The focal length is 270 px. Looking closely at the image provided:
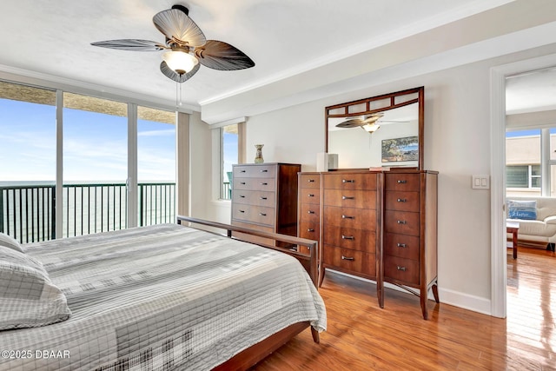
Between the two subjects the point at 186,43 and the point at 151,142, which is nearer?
the point at 186,43

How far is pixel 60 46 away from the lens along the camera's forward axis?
2.74 metres

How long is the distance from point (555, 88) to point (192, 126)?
569 centimetres

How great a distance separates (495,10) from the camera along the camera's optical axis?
198 cm

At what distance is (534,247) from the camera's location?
181 inches

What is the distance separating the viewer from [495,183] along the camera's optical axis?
229 cm

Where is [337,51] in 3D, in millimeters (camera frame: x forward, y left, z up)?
(2852, -635, 1427)

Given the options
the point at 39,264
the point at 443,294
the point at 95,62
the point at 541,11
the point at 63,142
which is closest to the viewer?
the point at 39,264

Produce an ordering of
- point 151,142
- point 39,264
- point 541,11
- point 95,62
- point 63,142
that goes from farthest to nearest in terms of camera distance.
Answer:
point 151,142 → point 63,142 → point 95,62 → point 541,11 → point 39,264

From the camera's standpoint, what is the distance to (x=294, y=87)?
337cm

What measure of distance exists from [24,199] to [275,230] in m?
3.46

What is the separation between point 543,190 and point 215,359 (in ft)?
22.3

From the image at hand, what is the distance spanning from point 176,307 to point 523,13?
2875 mm

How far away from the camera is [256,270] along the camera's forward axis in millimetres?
1531

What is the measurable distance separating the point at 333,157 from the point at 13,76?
411 cm

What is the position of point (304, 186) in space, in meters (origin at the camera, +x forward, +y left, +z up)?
(3.21, -0.32, -0.01)

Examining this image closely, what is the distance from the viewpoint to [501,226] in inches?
89.5

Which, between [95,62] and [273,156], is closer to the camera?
[95,62]

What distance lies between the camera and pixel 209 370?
47.1 inches

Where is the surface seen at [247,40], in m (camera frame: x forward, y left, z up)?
(2.63, 0.30, 1.43)

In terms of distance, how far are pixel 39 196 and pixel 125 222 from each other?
3.73 ft

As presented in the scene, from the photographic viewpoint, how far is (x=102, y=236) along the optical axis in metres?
2.30

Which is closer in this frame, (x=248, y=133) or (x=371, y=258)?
(x=371, y=258)
